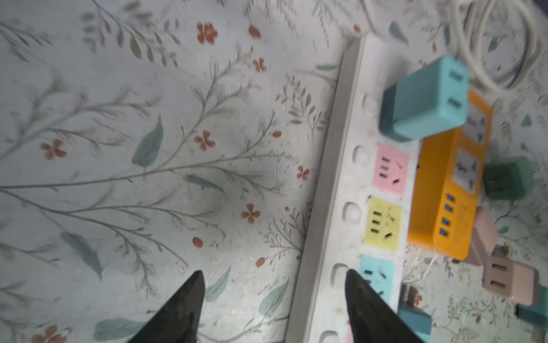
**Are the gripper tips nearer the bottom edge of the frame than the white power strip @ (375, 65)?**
yes

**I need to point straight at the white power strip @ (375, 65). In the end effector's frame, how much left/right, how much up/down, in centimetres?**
8.6cm right, then 9.0cm up

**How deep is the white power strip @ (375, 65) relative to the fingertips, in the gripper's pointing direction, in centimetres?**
11.9cm

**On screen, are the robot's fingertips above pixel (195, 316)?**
yes

